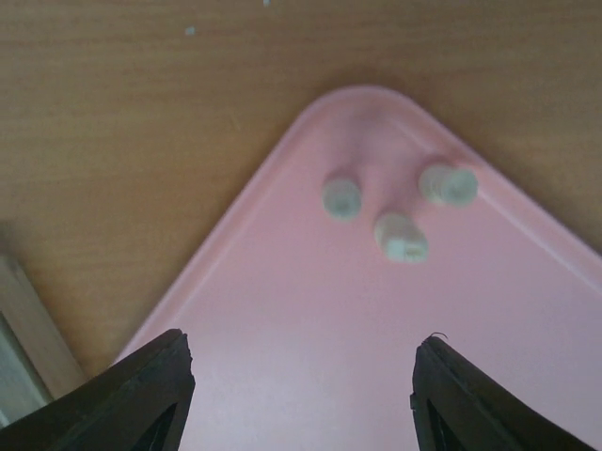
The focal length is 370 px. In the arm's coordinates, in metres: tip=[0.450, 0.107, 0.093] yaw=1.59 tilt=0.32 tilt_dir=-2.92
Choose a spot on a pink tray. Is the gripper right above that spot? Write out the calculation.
Pink tray: pixel (306, 326)
Going straight down, the gripper lands at: (317, 275)
Gap right in the image ≈ -0.005 m
Gap up in the image ≈ -0.025 m
Image right, in the arm's axes = (cos(yaw), sin(yaw)) = (cos(1.59), sin(1.59)) = (-0.019, 1.000)
Image up, in the arm's axes = (-sin(yaw), cos(yaw)) = (-1.000, -0.019)
Move = gap right × image right + gap up × image up = -0.005 × (-0.019, 1.000) + (-0.025) × (-1.000, -0.019) = (0.025, -0.005) m
Goal = tip + move = (0.450, 0.107) + (0.025, -0.005) = (0.475, 0.102) m
Distance to move = √(0.025² + (-0.005)²) = 0.025 m
Lined up (within 0.02 m)? 0.025 ≥ 0.02, so no
